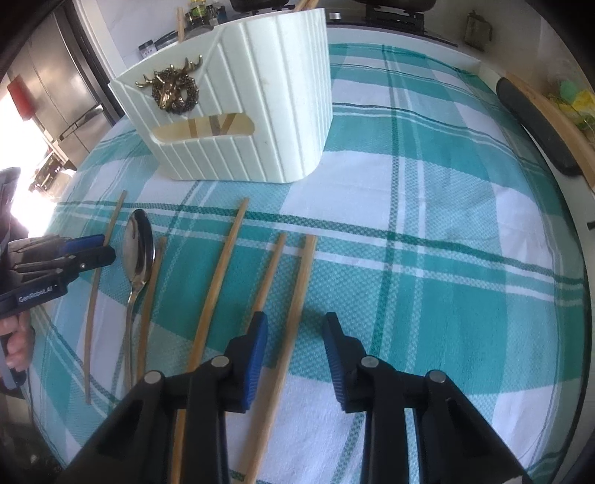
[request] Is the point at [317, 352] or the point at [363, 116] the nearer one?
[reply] point at [317, 352]
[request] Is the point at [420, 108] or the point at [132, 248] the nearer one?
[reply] point at [132, 248]
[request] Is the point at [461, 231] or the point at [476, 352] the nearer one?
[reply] point at [476, 352]
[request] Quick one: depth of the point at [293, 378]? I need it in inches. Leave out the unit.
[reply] 4.5
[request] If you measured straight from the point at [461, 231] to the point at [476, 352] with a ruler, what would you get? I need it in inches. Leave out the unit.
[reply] 3.3
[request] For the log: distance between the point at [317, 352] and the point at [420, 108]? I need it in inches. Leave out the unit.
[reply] 11.2
